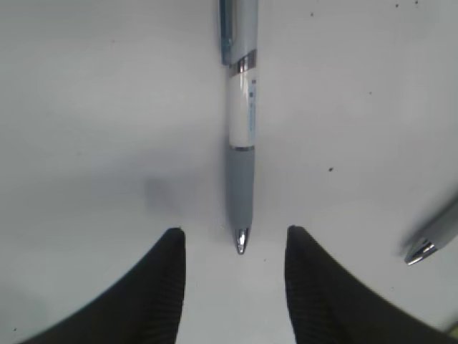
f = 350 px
Gripper needs to go left or right to reach the pen at 439,233? Tell me briefly. Right, that's it.
How far does the hand need to go straight ahead to be even with the pen at 439,233? No need to be exact. Tell me briefly. Something like 51 millimeters.
